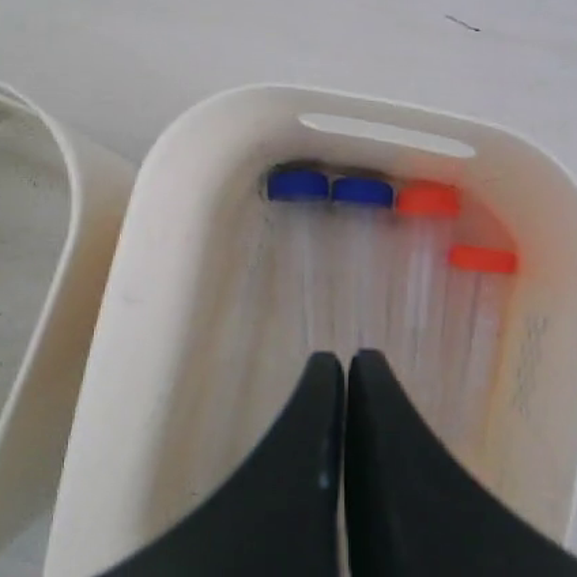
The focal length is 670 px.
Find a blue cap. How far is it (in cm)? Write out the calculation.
Position in the image: (295, 184)
Edge pixels: (267, 184), (328, 184)
Apparent span = 328 - 267 = 61 px
Actual span ≈ 3.4 cm
Depth = focal length × actual span / apparent span = 670 × 3.4 / 61 = 37.3 cm
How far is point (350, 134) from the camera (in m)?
0.295
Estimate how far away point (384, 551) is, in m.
0.064
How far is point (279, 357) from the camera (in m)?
0.383
